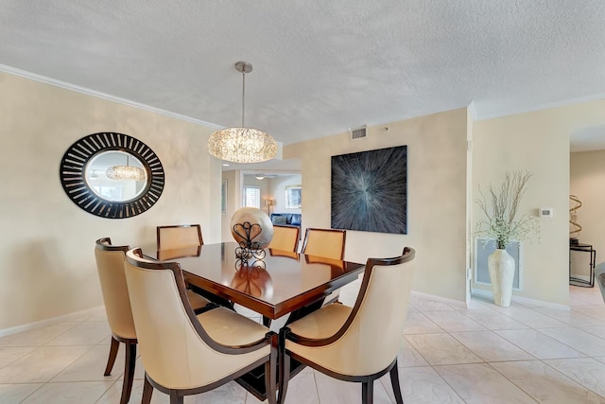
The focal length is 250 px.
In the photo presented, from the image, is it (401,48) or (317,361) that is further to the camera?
(401,48)

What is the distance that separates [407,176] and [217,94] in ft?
8.37

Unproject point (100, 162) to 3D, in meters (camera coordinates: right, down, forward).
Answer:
(-2.23, -0.44, 2.73)

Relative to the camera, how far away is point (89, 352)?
1.96 metres

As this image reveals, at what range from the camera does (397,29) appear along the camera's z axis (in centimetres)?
170

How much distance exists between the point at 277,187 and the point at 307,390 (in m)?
8.33

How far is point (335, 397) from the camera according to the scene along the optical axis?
5.05 feet

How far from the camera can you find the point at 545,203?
2.94 m

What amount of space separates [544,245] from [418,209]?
57.8 inches

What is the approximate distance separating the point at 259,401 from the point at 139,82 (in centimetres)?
292

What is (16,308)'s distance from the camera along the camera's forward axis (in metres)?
2.27

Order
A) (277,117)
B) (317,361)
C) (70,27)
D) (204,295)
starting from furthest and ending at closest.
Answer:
(277,117), (204,295), (70,27), (317,361)

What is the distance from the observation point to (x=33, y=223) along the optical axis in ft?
7.76

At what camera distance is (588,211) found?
3.96 metres

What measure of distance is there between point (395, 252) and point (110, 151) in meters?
3.73

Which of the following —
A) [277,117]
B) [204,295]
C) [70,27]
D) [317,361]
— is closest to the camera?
[317,361]

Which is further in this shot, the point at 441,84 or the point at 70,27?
the point at 441,84

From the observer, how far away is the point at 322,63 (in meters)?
2.10

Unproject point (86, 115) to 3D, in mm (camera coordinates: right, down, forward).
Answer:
(-2304, -917, 2643)

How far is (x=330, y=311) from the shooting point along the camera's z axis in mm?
1628

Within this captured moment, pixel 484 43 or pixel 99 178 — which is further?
pixel 99 178

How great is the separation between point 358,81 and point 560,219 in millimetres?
2837

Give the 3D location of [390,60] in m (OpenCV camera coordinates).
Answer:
(0.73, -1.17, 2.04)
